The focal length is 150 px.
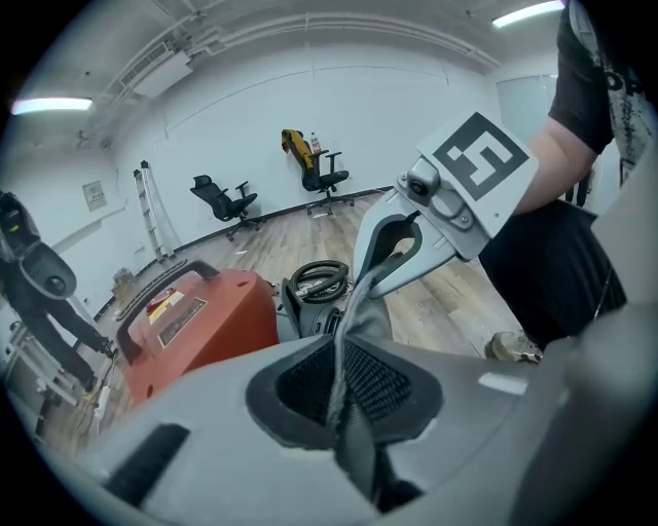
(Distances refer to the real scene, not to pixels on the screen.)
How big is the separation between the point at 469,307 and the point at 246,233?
2289 millimetres

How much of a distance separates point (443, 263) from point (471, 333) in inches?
21.24

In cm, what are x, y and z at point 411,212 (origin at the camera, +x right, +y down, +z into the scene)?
(7.6, -4.9, 13.8)

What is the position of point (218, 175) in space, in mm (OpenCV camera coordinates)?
(-1775, -1352, 1906)

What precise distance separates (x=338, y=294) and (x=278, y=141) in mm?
2355

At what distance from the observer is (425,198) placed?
120 mm

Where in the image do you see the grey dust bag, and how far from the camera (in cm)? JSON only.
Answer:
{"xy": [371, 307], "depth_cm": 14.8}

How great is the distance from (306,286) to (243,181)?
2.229 m

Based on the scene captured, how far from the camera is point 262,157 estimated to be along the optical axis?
1.915 meters

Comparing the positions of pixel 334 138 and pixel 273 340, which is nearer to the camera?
pixel 273 340

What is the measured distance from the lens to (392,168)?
2232mm

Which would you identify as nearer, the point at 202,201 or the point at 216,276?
the point at 216,276

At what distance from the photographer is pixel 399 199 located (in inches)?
5.73

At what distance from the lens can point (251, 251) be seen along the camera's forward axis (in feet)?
4.558

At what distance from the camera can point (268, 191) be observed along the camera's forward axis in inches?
85.56

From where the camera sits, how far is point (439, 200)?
0.110 meters

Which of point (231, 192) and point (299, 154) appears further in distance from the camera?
point (231, 192)

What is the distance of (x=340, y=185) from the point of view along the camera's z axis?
7.500ft
